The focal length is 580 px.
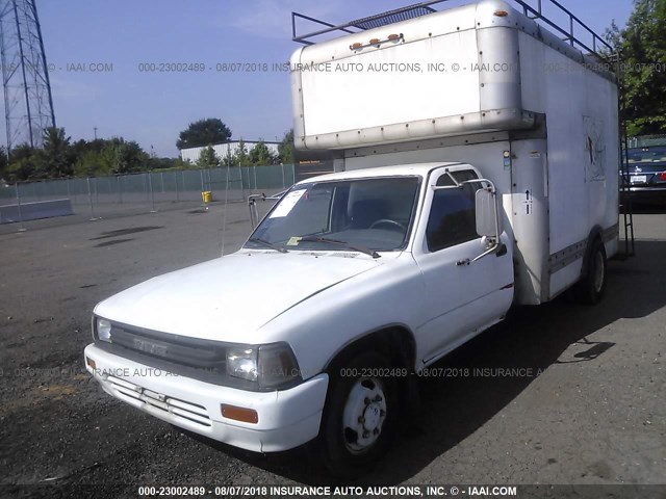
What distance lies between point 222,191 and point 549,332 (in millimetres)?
32112

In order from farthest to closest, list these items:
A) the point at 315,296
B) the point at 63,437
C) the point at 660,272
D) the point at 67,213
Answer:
the point at 67,213 → the point at 660,272 → the point at 63,437 → the point at 315,296

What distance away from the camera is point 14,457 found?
388 centimetres

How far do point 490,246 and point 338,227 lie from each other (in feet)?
4.03

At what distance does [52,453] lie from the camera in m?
3.91

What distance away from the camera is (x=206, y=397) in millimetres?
3051

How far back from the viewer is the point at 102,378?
12.3 feet

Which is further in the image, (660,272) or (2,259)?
(2,259)

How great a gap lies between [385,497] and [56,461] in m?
2.17

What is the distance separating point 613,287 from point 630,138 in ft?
78.0

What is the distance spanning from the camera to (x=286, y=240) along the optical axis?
15.3 ft

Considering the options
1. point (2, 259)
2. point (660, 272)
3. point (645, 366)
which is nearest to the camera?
point (645, 366)

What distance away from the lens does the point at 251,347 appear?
2971 millimetres

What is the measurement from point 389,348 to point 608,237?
5014mm

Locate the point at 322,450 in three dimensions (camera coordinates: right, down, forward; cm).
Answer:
(-6, 112, 326)

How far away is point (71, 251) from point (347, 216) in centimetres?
1181

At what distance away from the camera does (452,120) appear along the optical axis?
4961 mm

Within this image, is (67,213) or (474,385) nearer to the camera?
(474,385)

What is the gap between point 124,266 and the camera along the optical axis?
36.8ft

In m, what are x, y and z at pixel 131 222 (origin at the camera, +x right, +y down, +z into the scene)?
(-7.52, -0.99, 21.77)

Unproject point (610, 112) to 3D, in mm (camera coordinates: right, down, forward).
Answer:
(3662, -1807, 7699)

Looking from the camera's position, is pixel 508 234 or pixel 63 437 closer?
pixel 63 437

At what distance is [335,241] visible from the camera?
14.2 ft
